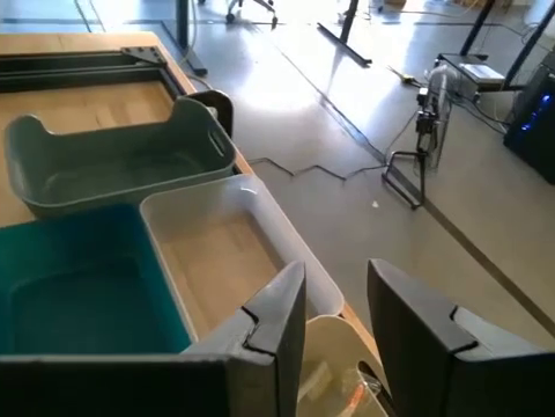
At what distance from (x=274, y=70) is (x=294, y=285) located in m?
2.795

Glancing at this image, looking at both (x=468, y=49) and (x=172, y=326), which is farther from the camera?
(x=468, y=49)

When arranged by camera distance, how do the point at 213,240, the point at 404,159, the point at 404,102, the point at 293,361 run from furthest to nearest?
the point at 404,102
the point at 404,159
the point at 213,240
the point at 293,361

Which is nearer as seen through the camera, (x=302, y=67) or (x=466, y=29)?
(x=302, y=67)

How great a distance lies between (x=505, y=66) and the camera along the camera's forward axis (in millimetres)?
3303

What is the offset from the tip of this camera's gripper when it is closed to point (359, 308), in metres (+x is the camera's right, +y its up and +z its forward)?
(0.294, -0.364, 1.308)

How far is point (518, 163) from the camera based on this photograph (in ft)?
7.869

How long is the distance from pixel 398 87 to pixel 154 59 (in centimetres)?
260.8

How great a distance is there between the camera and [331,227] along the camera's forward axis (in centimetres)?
169.2

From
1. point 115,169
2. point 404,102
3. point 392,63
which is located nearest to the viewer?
point 115,169

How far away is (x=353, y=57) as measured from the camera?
3.126 m

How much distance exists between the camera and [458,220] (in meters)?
1.866

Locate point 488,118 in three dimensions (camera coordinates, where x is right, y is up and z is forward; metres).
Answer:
(1.646, 0.699, 2.792)

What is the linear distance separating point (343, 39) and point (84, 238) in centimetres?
329.9

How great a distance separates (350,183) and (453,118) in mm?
1295

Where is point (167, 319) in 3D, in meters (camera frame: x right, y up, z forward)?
(-0.094, -0.095, 0.329)

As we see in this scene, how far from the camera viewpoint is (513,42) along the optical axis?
3.837 metres

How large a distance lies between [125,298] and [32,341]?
0.076 metres

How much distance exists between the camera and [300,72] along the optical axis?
2.741 meters

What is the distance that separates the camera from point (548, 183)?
7.521ft

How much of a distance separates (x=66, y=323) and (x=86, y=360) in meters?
0.355

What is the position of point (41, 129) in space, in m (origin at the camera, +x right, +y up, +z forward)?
(-0.249, 0.084, 0.413)

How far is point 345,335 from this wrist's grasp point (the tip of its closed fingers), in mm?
201

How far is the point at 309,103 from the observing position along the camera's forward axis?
95.96 inches

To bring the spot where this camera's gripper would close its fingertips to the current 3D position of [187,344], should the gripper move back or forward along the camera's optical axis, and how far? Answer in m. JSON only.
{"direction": "forward", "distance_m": 0.176}

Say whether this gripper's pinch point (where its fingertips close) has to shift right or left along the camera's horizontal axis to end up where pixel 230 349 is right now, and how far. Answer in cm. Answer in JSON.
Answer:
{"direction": "left", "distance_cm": 2.6}

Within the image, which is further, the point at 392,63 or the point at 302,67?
the point at 392,63
